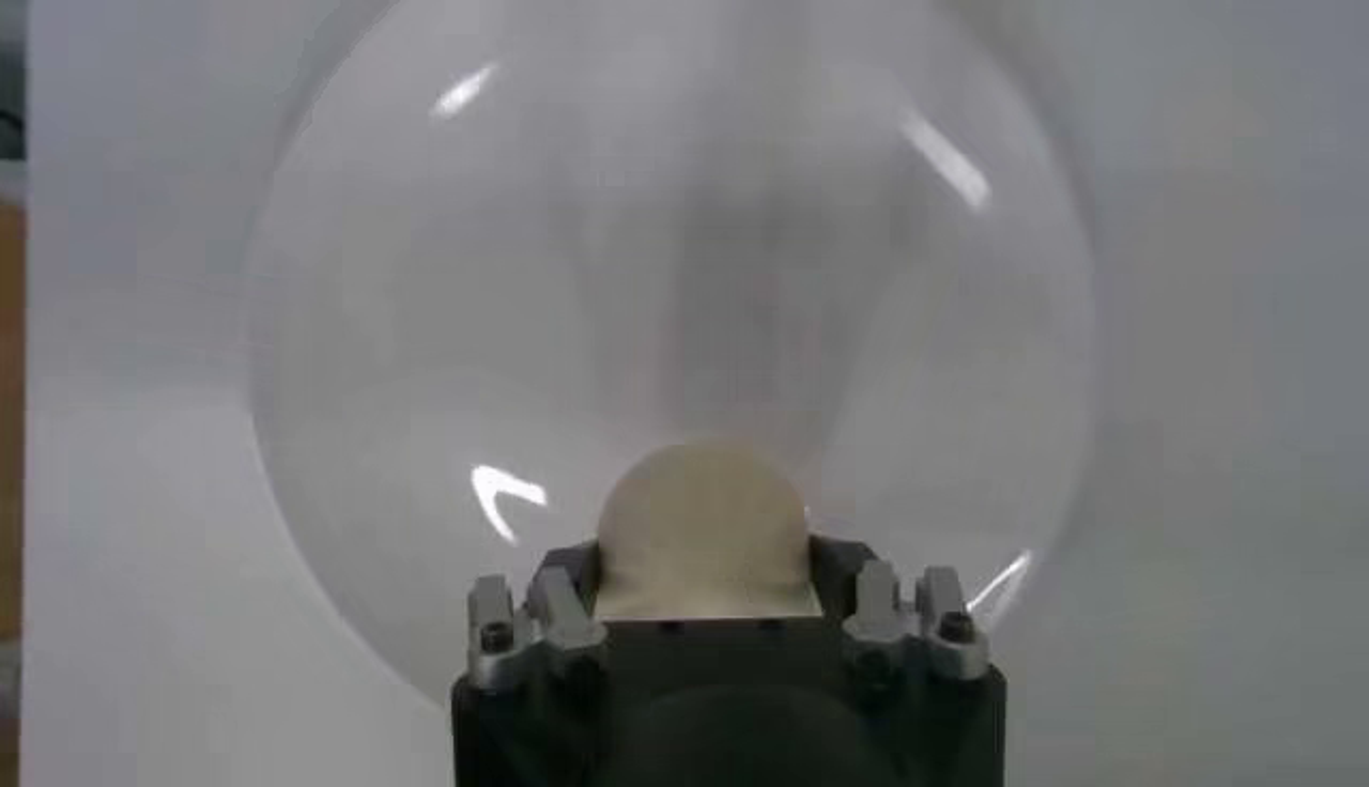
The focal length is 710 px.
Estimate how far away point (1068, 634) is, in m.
0.287
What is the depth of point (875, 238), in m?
0.269
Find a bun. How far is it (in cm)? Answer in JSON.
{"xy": [704, 533], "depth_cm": 22.6}
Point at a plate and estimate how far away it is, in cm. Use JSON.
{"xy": [431, 323], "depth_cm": 26.2}
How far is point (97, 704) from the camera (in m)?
0.275
